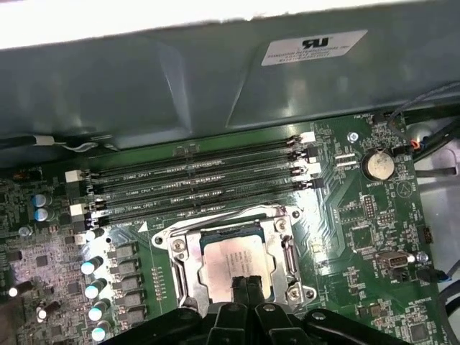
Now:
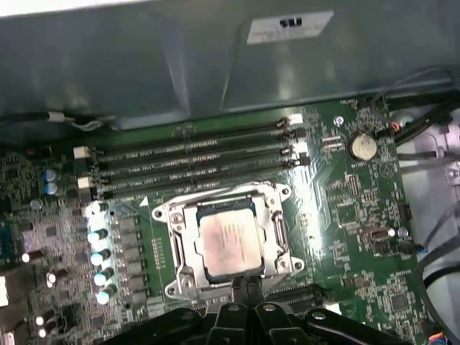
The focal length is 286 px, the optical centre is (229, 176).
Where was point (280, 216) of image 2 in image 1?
[291, 242]
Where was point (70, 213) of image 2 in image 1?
[62, 240]
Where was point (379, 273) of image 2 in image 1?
[397, 301]
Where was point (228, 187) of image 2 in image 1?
[234, 211]
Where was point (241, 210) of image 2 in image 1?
[248, 236]
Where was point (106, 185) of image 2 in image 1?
[101, 209]
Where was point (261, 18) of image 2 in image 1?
[282, 40]
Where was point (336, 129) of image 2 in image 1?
[349, 145]
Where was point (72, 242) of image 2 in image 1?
[64, 272]
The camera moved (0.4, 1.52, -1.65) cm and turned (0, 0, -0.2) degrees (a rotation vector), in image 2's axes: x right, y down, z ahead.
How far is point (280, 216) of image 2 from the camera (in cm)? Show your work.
Match in image 1: (291, 242)
Lens distortion: small
Corrected for the turn = (291, 242) rotated by (0, 0, 0.2) degrees = (291, 242)
Disparity in y = 242 - 216 = 26 px
Pixels from centre = 242 - 176 = 66 px
Depth = (focal length × move down - pixels from centre × move ahead) / disparity = (286 × 1.52 - 66 × (-1.65)) / 26 = (434.72 - (-108.9)) / 26 = 543.62 / 26 = 20.9 cm
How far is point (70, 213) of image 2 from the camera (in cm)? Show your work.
Match in image 1: (62, 240)
Lens distortion: small
Corrected for the turn = (62, 240) rotated by (0, 0, 0.2) degrees = (62, 239)
Disparity in y = 239 - 213 = 26 px
Pixels from centre = 239 - 176 = 63 px
Depth = (focal length × move down - pixels from centre × move ahead) / disparity = (286 × 1.52 - 63 × (-1.65)) / 26 = (434.72 - (-103.95)) / 26 = 538.67 / 26 = 20.7 cm
